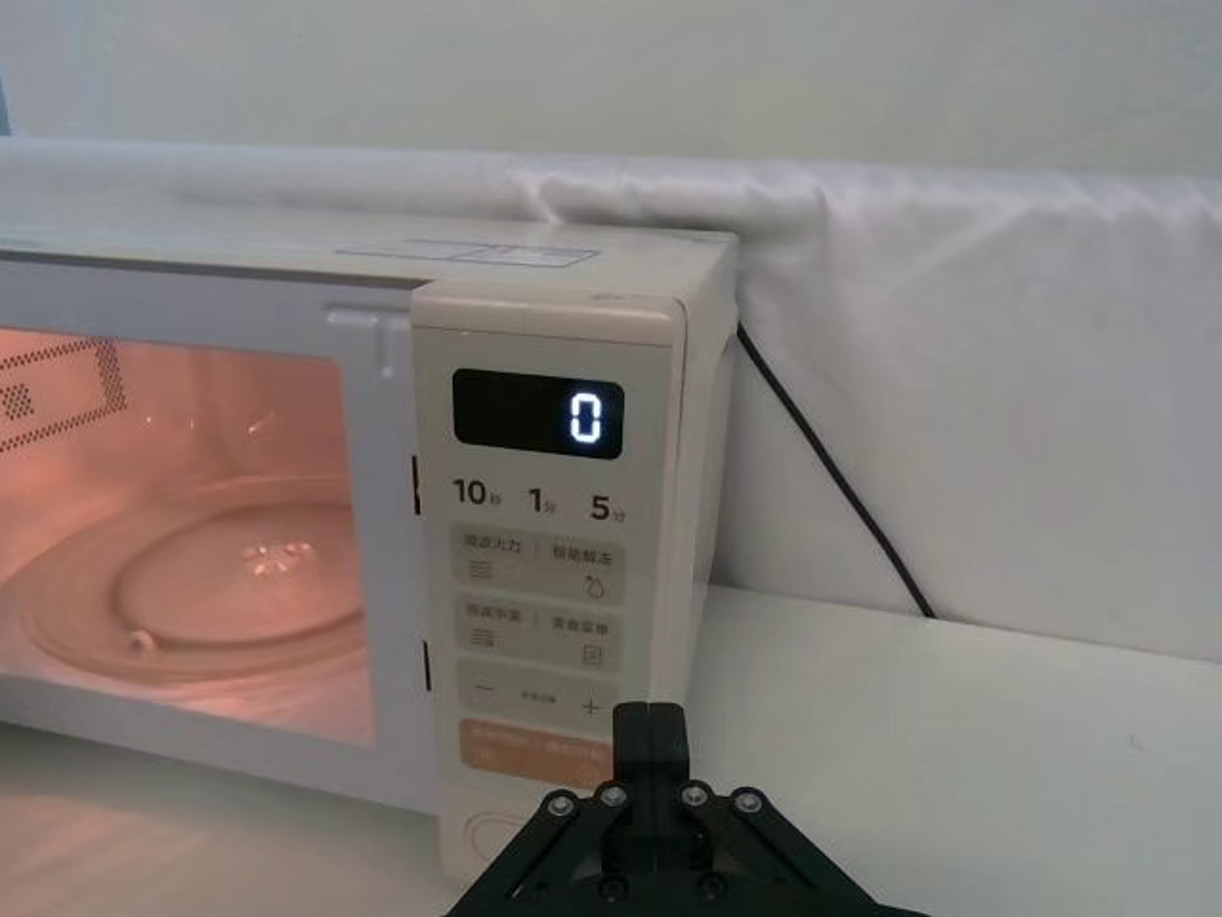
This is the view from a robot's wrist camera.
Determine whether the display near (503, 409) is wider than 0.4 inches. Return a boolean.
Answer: True
